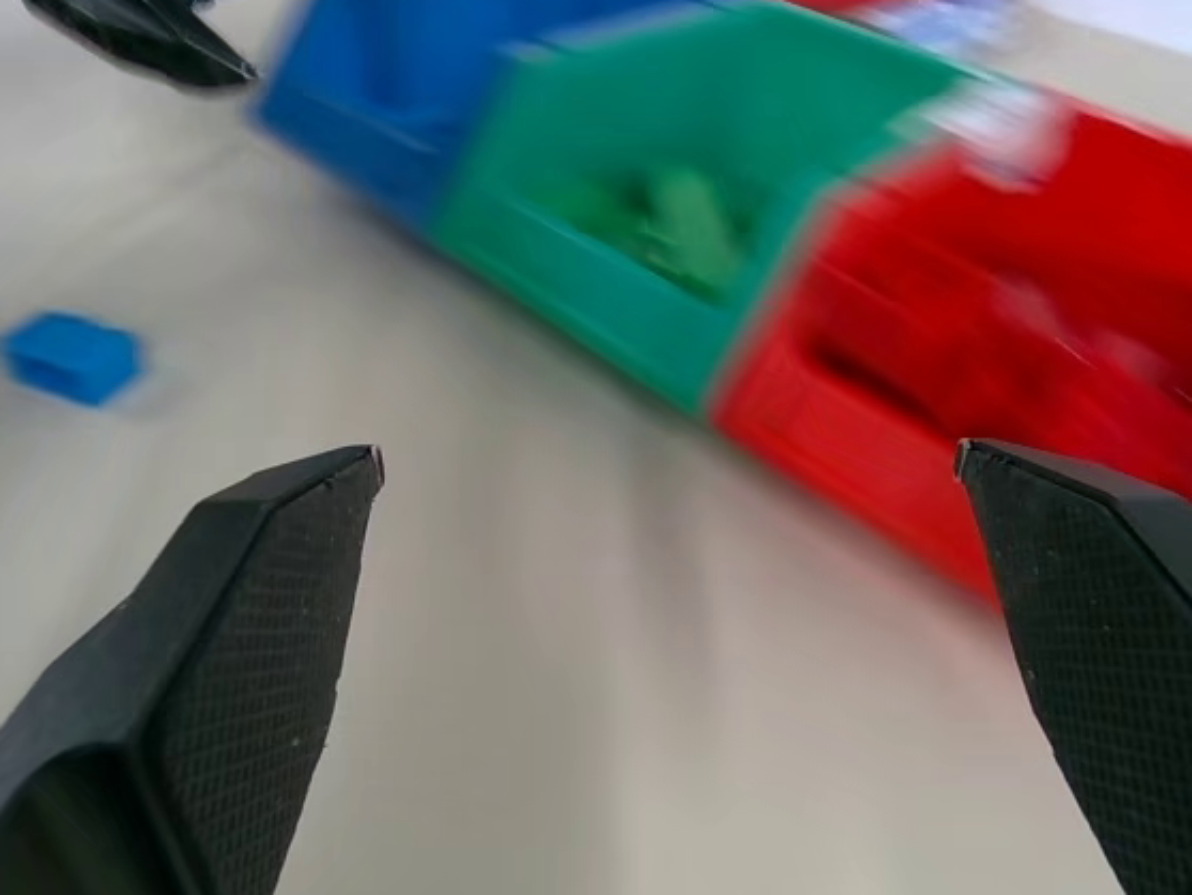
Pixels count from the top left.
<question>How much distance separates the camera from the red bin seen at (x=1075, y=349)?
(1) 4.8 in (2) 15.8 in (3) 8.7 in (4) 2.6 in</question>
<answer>3</answer>
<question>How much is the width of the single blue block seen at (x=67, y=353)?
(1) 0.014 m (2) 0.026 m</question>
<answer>2</answer>
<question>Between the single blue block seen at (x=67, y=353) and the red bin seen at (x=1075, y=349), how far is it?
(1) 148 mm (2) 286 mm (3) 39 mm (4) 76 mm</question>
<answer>2</answer>
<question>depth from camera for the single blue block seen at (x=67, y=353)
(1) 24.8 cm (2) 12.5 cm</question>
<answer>1</answer>
